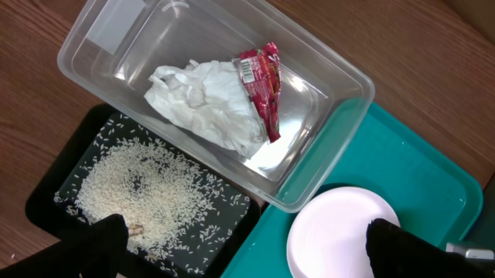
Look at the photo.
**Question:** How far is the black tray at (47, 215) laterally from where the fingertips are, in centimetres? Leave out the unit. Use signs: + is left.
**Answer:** +28.8

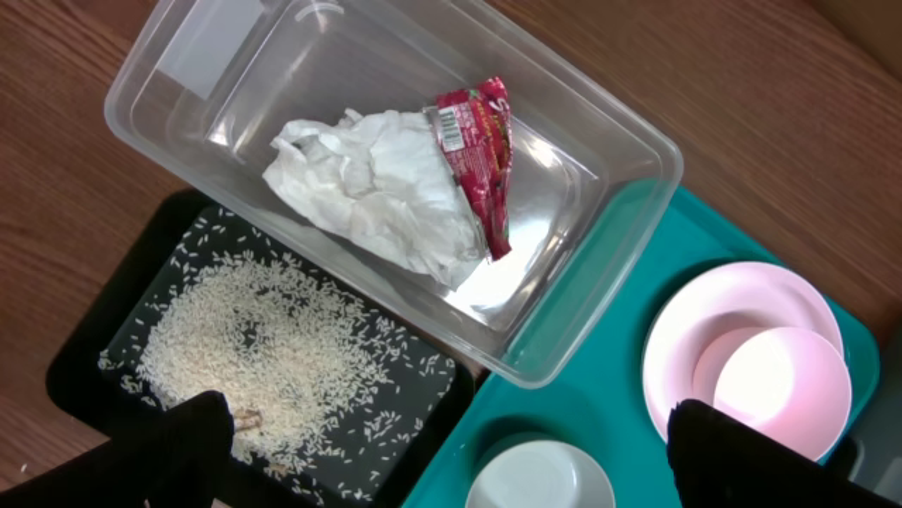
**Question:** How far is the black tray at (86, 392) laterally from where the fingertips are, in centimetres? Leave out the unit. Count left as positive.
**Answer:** +28.8

